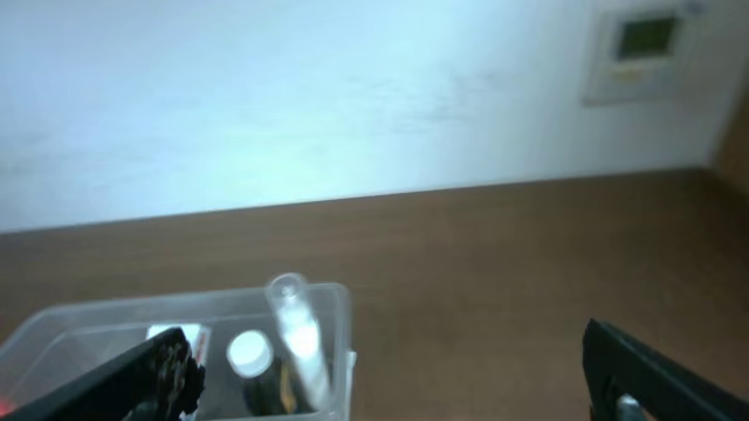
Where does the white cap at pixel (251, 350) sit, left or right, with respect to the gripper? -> Left
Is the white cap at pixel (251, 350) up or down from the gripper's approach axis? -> Down
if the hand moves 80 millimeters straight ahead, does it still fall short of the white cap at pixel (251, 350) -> Yes
